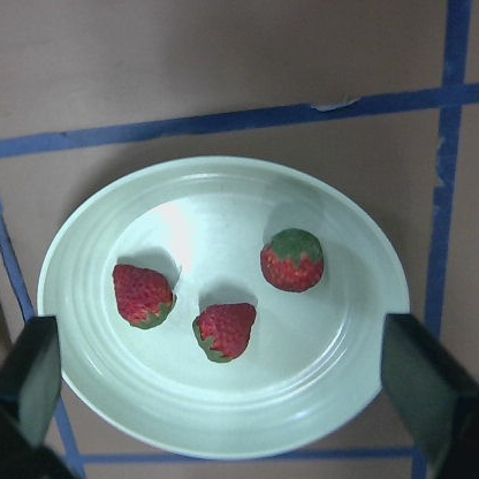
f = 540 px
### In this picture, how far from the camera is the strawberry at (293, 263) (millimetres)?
260

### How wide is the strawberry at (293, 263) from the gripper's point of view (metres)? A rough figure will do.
0.03

